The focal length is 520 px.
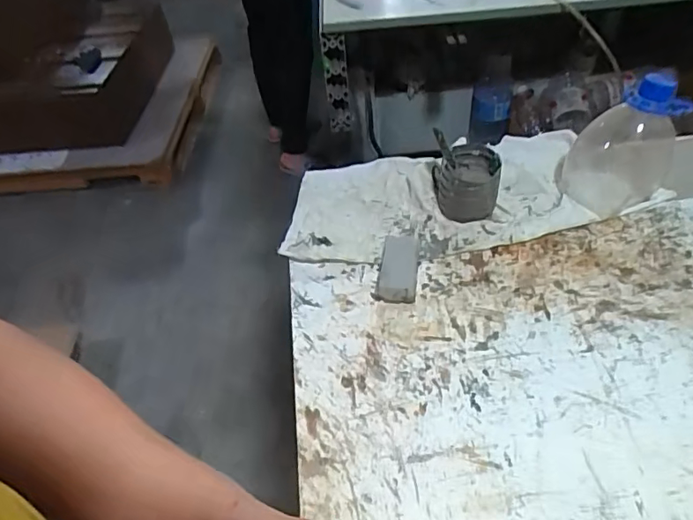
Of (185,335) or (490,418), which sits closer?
(490,418)

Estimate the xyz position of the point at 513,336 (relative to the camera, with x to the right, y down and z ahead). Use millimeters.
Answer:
(151, 69, 473)

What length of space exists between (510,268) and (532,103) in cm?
119.1

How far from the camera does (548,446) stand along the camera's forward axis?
40.2 centimetres

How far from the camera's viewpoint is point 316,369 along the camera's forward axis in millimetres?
465

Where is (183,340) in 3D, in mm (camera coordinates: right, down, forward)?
(-641, 318, 2067)

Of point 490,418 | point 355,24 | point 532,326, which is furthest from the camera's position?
point 355,24

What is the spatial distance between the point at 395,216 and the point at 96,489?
403mm

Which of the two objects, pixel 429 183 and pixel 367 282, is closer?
pixel 367 282

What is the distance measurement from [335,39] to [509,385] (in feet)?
3.133

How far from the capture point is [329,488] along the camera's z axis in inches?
15.48

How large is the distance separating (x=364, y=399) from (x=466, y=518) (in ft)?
0.389

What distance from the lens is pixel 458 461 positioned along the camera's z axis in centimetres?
39.9

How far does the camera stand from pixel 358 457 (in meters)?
0.406

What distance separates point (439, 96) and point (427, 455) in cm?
138.1

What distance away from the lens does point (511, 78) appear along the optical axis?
148.5 centimetres

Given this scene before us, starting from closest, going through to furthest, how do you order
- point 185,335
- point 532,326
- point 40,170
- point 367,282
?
point 532,326 → point 367,282 → point 185,335 → point 40,170

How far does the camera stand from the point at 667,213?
561 mm

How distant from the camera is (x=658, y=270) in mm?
509

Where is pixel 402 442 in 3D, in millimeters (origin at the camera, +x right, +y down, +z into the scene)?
(44, 143, 411)

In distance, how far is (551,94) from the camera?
4.816ft

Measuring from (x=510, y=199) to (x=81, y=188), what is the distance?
248.0 centimetres
